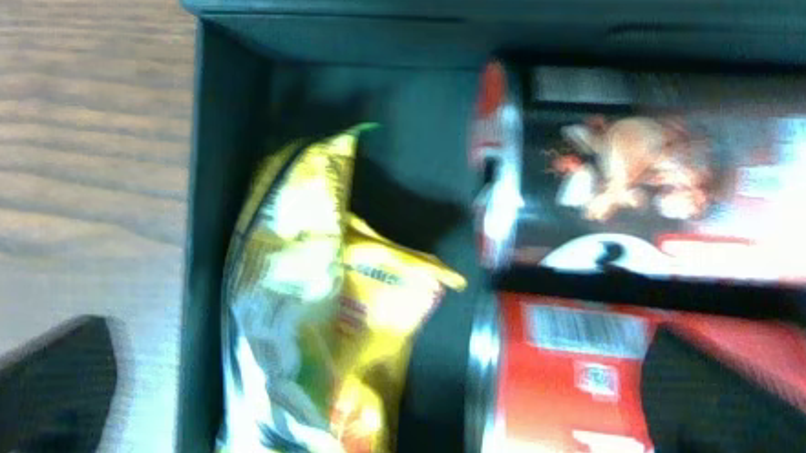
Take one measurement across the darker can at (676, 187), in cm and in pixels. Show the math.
Actual size ≈ 5.8 cm
Edge pixels: (672, 276), (682, 73)
Size in the image = sqrt((682 - 672)^2 + (276 - 73)^2) = 203 px
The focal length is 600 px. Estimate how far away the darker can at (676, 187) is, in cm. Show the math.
Distance from the camera = focal length * actual size / size in the image = 600 * 5.8 / 203 = 17.1 cm
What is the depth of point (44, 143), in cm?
25.8
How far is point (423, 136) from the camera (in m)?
0.236
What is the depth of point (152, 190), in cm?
25.2
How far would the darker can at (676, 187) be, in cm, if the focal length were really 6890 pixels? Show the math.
Distance from the camera = focal length * actual size / size in the image = 6890 * 5.8 / 203 = 196.9 cm
